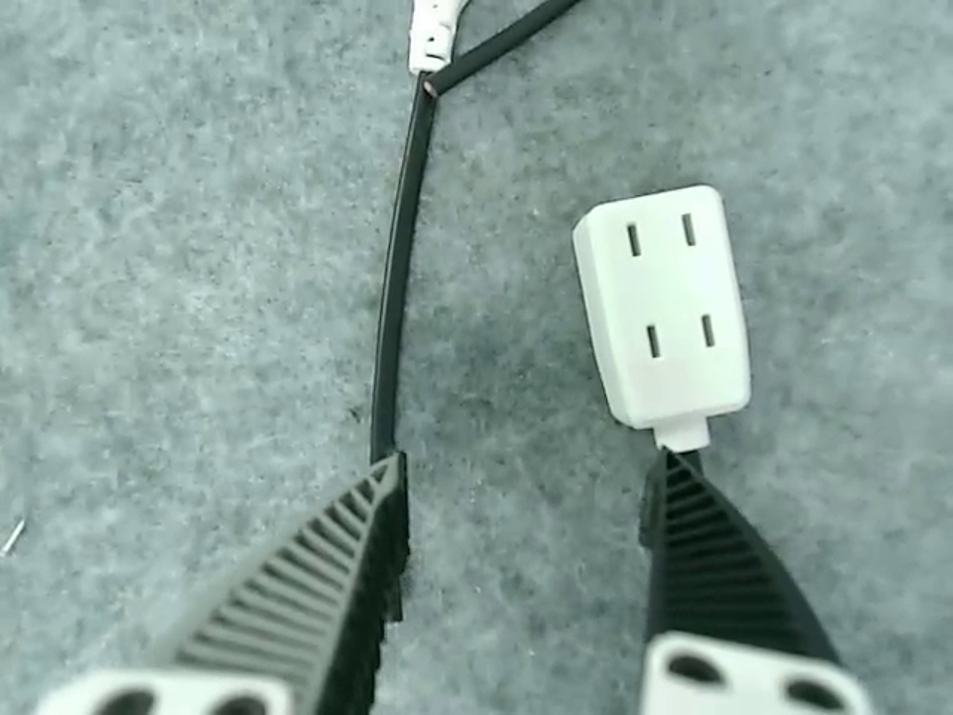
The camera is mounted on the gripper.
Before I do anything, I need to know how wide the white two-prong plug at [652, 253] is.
32 millimeters
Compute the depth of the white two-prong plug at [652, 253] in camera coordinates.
144 millimeters
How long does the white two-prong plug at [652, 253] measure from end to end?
57 millimeters
